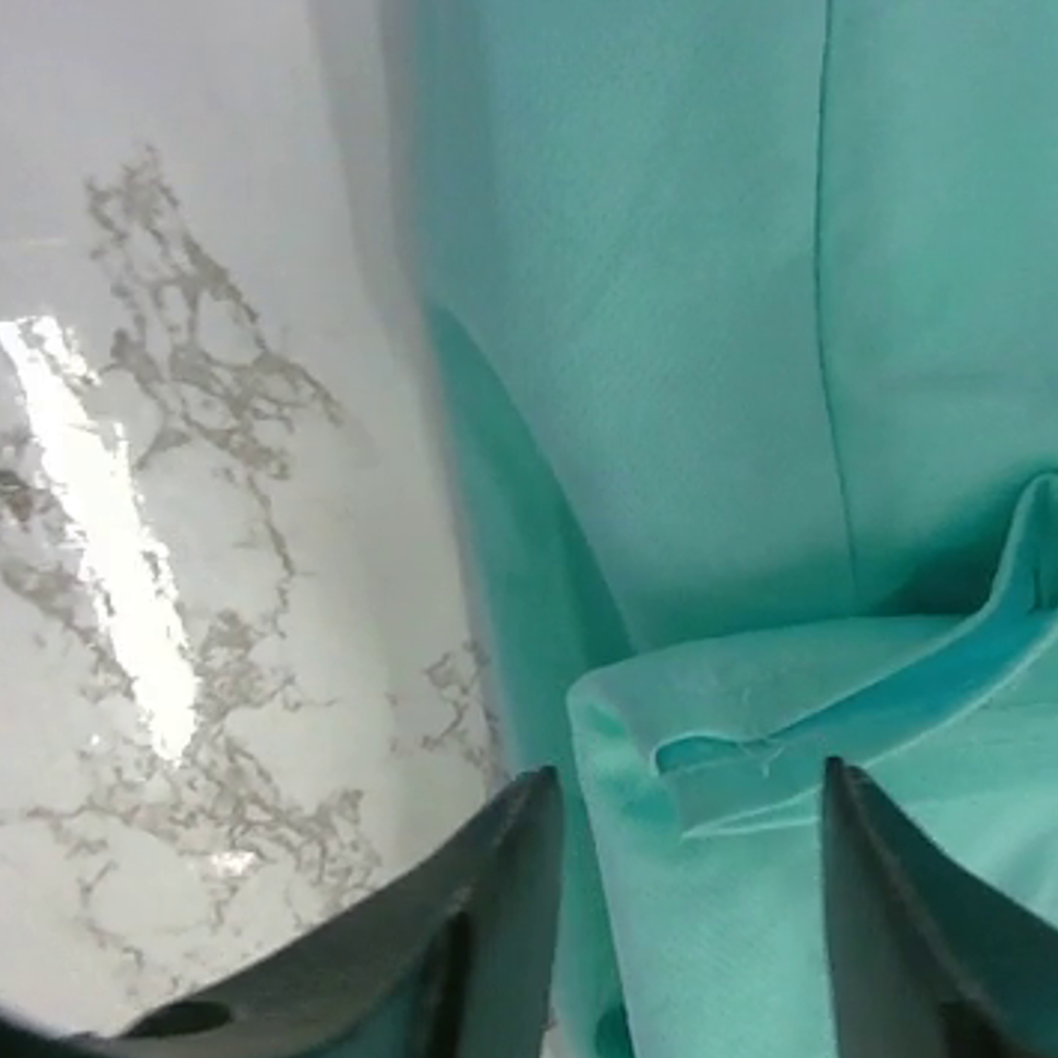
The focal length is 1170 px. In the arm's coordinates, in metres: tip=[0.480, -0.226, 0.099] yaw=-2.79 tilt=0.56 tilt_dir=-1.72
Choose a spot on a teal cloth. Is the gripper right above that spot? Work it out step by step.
Teal cloth: pixel (964, 323)
Spot straight below the gripper: (632, 697)
Gap right in the picture ≈ 0.068 m
Gap up in the picture ≈ 0.048 m
Picture right, in the arm's axes = (cos(yaw), sin(yaw)) = (cos(-2.79), sin(-2.79)) = (-0.939, -0.344)
Picture up, in the arm's axes = (-sin(yaw), cos(yaw)) = (0.344, -0.939)
Move = gap right * picture right + gap up * picture up = 0.068 * (-0.939, -0.344) + 0.048 * (0.344, -0.939) = (-0.047, -0.068) m
Target = tip + move = (0.480, -0.226) + (-0.047, -0.068) = (0.433, -0.294) m
Distance to move = sqrt((-0.047)^2 + (-0.068)^2) = 0.083 m
Lined up (within 0.02 m)? 0.083 >= 0.02, so no
